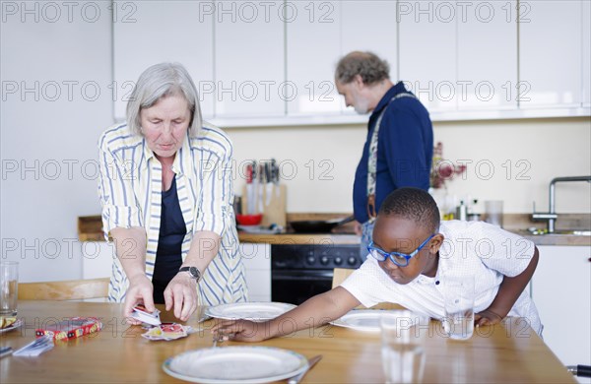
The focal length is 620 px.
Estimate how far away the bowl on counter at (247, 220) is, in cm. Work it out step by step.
Endpoints: (236, 220), (262, 219)
Physical size ≈ 13.8 cm
Apparent size = √((262 − 236)² + (220 − 219)²) = 26 px
Distance from the camera = focal length × physical size ÷ apparent size = 620 × 13.8 ÷ 26 = 329.1 cm
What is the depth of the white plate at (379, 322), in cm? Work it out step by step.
Endpoints: (332, 321), (428, 321)
Physical size ≈ 22.8 cm
Apparent size = 428 − 332 = 96 px
Distance from the camera = focal length × physical size ÷ apparent size = 620 × 22.8 ÷ 96 = 147.2 cm
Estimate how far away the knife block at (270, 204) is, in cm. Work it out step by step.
Endpoints: (241, 204), (287, 204)
Physical size ≈ 25.5 cm
Apparent size = 287 − 241 = 46 px
Distance from the camera = focal length × physical size ÷ apparent size = 620 × 25.5 ÷ 46 = 343.7 cm
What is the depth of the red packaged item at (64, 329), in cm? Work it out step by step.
Endpoints: (35, 336), (101, 322)
Physical size ≈ 14.7 cm
Apparent size = √((101 − 35)² + (336 − 322)²) = 67 px
Distance from the camera = focal length × physical size ÷ apparent size = 620 × 14.7 ÷ 67 = 136.0 cm
